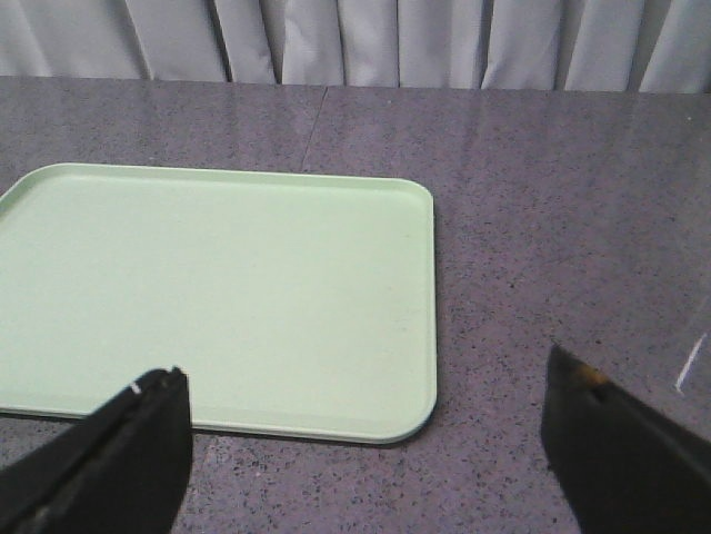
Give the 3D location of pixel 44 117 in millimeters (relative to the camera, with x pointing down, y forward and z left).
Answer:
(-154, 620, 345)

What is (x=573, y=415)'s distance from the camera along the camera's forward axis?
3.97 inches

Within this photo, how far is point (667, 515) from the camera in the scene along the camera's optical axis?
7.3 cm

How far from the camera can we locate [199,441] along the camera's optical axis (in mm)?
308

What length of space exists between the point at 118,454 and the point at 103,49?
2.408ft

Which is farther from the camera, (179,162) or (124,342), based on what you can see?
(179,162)

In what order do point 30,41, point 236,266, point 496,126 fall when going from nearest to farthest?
1. point 236,266
2. point 496,126
3. point 30,41

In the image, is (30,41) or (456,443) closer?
(456,443)

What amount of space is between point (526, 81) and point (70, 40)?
57.3 cm

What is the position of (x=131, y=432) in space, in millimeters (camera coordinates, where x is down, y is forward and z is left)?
(29, 91, 36)

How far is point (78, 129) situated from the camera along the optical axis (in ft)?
1.964

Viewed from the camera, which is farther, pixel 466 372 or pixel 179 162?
pixel 179 162

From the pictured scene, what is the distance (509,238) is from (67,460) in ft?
1.336

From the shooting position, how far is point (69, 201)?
0.484 metres

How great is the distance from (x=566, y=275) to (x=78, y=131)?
0.511 m

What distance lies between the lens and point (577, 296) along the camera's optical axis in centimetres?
39.4

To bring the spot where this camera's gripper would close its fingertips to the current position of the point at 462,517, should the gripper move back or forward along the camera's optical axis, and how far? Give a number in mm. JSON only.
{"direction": "forward", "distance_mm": 158}

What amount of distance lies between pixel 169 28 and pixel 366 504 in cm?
60.9

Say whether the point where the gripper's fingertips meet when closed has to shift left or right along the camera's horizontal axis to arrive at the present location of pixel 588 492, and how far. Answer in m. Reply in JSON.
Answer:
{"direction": "right", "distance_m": 0.038}

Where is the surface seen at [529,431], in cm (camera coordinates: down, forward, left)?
(10.0, 31.1, -10.0)

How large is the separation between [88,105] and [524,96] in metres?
0.516

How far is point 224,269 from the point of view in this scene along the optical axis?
1.350ft

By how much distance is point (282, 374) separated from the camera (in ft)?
1.115

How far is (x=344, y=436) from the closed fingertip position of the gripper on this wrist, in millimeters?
198

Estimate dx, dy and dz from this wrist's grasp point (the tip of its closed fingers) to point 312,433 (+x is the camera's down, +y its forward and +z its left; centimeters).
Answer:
(6.7, 18.6, 2.5)

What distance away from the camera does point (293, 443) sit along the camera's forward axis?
0.306m

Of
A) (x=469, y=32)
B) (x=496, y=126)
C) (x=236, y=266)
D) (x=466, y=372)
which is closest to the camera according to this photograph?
(x=466, y=372)
